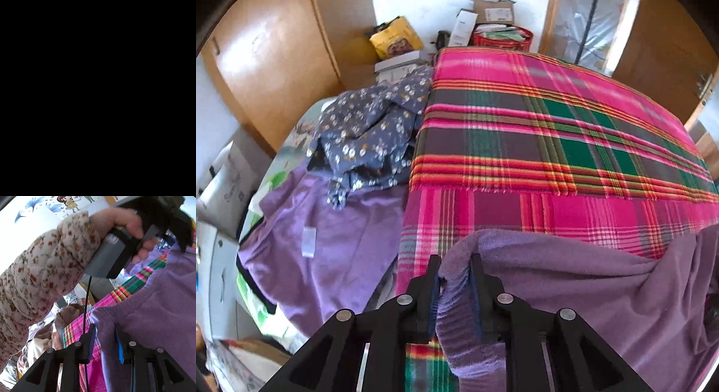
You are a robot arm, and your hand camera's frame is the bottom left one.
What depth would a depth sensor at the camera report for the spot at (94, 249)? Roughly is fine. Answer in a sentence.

The depth is 9 cm.

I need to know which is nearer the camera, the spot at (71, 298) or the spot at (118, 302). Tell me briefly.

The spot at (118, 302), it seems.

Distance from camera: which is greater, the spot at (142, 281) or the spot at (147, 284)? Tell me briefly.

The spot at (142, 281), I'd say.

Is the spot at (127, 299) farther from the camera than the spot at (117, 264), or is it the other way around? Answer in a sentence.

The spot at (127, 299) sits farther back.

